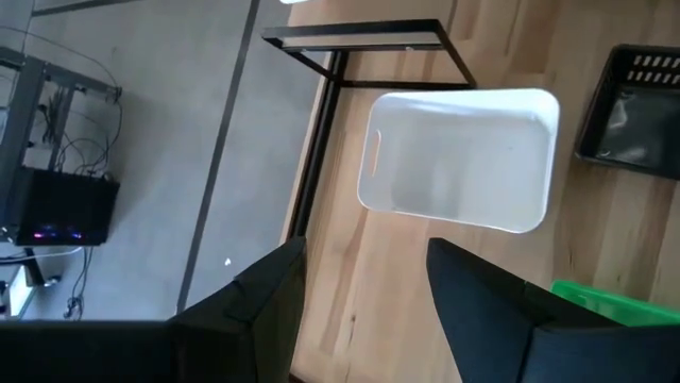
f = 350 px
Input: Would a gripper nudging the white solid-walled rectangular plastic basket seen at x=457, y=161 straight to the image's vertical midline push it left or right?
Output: Left.
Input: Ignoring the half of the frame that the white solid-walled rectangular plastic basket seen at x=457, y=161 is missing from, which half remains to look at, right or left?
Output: Right.
